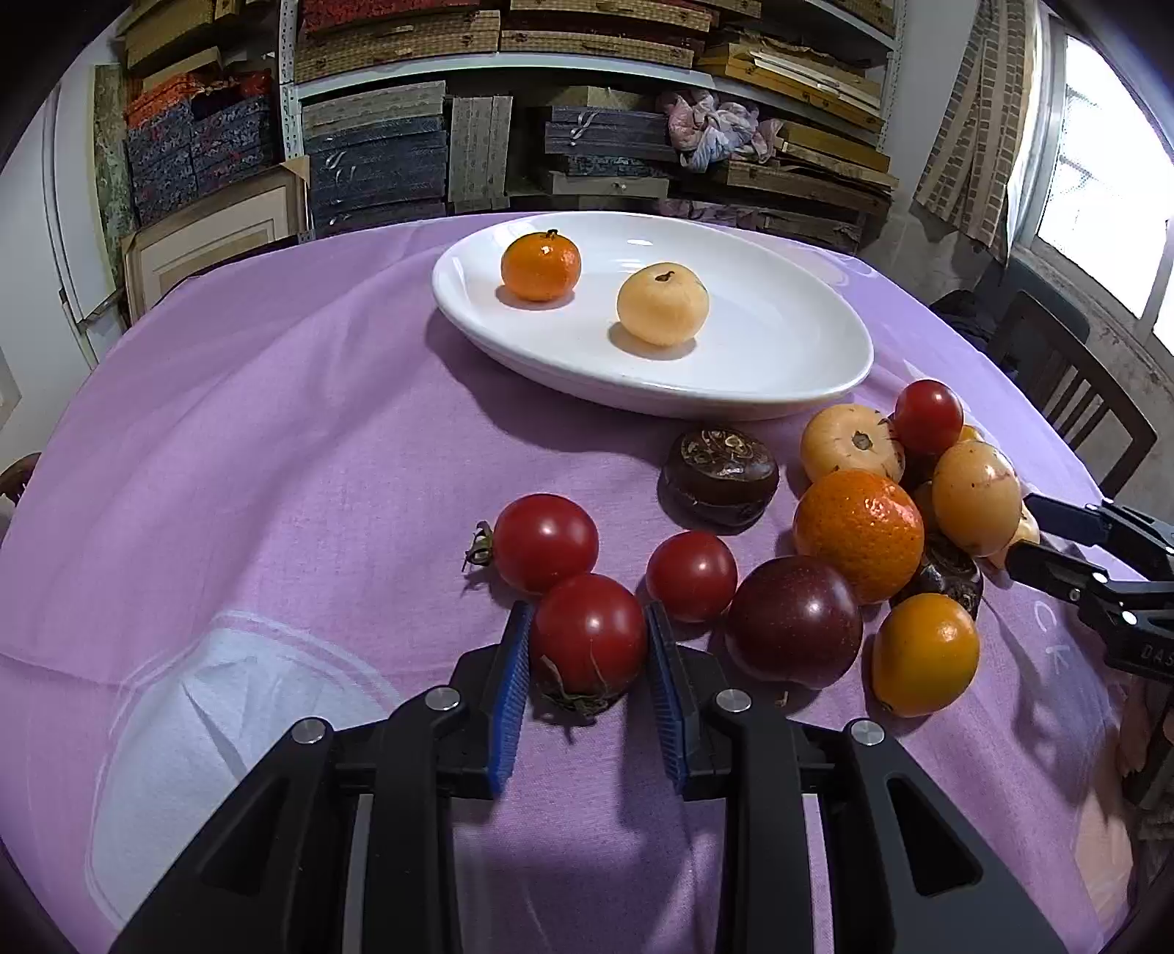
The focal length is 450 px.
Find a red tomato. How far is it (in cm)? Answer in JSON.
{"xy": [588, 635], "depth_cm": 10.0}
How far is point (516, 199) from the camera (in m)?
1.065
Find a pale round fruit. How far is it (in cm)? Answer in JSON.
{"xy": [662, 303], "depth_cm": 19.8}
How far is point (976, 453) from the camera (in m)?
0.120
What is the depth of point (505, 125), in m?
0.890
